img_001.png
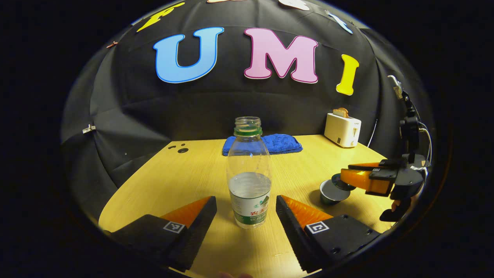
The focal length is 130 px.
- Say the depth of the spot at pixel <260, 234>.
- 16.6 centimeters.
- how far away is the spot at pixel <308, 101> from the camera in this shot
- 56.8 centimeters.
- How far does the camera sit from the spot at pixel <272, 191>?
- 28.6 centimeters.
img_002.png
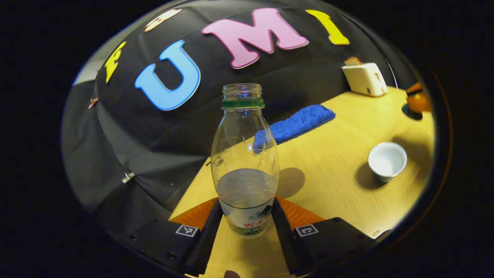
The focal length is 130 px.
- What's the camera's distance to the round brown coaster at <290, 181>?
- 23.9 centimeters.
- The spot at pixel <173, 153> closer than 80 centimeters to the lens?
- Yes.
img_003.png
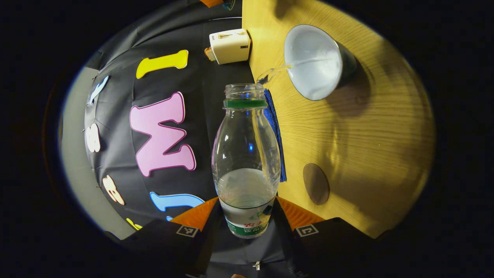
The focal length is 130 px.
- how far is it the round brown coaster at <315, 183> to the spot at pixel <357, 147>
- 13.1 centimeters.
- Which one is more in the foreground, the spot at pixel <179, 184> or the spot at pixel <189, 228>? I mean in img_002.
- The spot at pixel <189, 228>.
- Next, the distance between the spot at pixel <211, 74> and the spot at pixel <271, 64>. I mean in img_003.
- 35.7 centimeters.
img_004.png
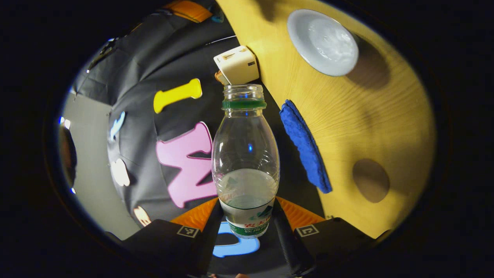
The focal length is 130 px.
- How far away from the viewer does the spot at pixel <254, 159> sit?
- 8.8 centimeters.
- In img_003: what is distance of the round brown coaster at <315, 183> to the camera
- 19.2 centimeters.
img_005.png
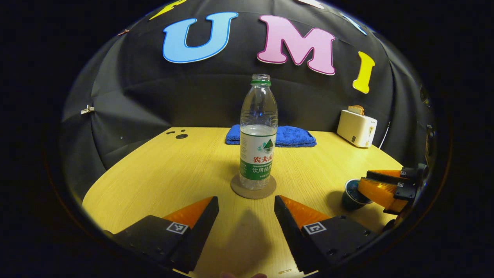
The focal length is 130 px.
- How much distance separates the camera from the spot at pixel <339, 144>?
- 45.4 centimeters.
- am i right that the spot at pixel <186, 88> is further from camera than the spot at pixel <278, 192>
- Yes.
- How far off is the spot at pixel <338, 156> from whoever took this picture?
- 35.4 centimeters.
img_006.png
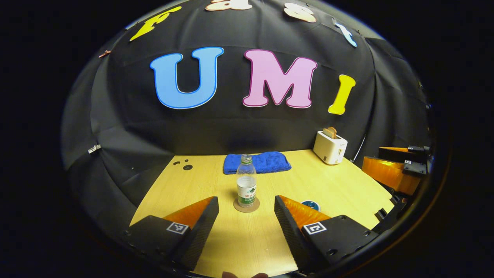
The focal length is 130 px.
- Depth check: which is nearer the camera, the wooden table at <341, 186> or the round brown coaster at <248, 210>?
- The round brown coaster.
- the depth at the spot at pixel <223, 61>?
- 43.0 centimeters.
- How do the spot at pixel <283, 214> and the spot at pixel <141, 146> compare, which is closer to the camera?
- The spot at pixel <283, 214>.
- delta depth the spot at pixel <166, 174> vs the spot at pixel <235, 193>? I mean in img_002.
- 53.8 centimeters.
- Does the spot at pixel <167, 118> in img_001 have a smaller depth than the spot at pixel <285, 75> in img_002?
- No.
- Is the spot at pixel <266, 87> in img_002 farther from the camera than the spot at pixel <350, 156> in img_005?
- Yes.
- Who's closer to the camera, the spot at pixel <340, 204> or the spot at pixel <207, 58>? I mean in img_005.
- The spot at pixel <340, 204>.
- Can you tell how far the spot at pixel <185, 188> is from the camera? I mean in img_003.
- 46.4 centimeters.
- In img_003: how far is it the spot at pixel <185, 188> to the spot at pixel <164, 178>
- 11.3 centimeters.
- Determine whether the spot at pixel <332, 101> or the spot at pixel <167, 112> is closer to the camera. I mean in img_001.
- The spot at pixel <167, 112>.
